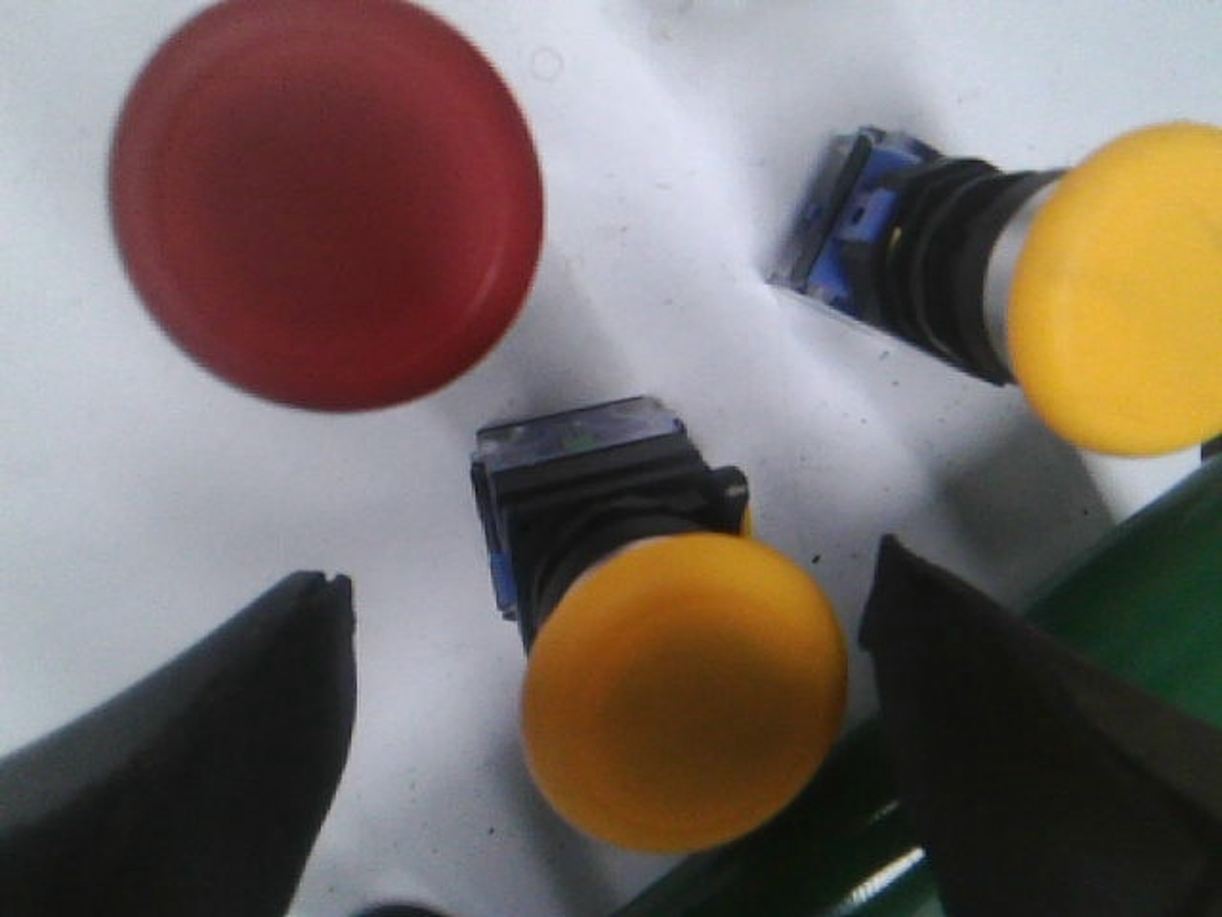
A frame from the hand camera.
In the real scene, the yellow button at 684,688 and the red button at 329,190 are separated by 2.5 in, point to point.
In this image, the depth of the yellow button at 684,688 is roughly 4.1 in.
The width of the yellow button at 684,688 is 1.5 in.
